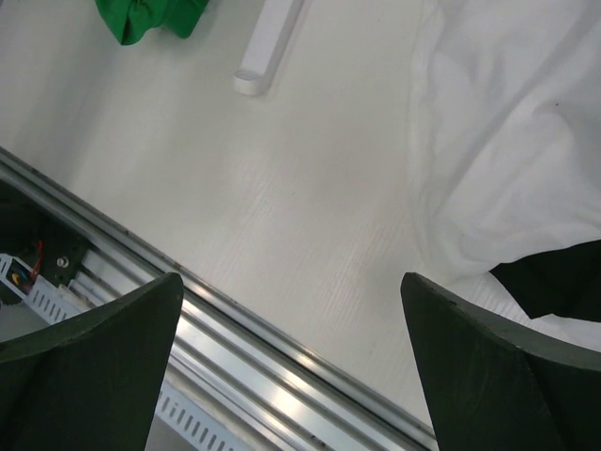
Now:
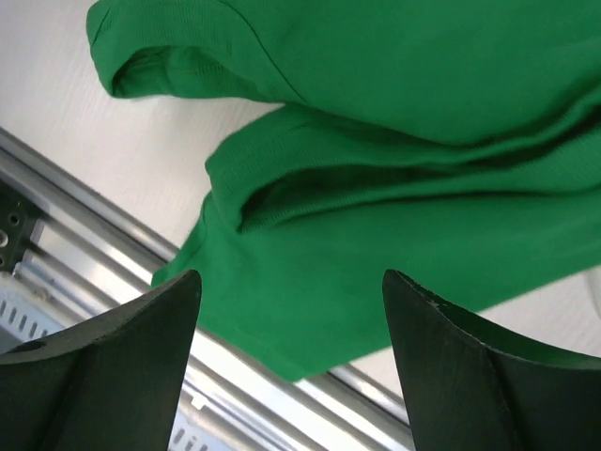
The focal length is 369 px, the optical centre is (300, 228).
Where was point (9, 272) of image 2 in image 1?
[66, 285]
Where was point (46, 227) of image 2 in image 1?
[93, 255]
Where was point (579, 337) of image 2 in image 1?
hidden
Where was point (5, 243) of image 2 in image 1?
[66, 265]
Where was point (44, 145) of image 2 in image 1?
[100, 203]
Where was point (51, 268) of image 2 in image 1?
[93, 282]
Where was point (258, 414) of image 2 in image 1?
[222, 381]
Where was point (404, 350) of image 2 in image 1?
on the gripper
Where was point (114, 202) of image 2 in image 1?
[136, 234]
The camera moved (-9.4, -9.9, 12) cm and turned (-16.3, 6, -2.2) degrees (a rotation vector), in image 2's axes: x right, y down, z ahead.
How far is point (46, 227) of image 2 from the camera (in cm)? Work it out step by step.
Same point in image 1: (93, 255)
Lens distortion: small
Without the rotation = (93, 255) rotated by (16.3, -6, 2.2) degrees = (34, 137)
Disparity in y = 137 − 227 = -90 px
Pixels from centre = 137 − 228 = -91 px
Depth = (focal length × move down − pixels from centre × move ahead) / disparity = (369 × (-9.9) − (-91) × 12) / (-90) = (-3653.1 − (-1092)) / (-90) = -2561.1 / (-90) = 28.5 cm
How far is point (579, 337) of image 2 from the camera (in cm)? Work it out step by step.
Same point in image 1: hidden, so can't triangulate
Estimated depth ≈ 21.8 cm
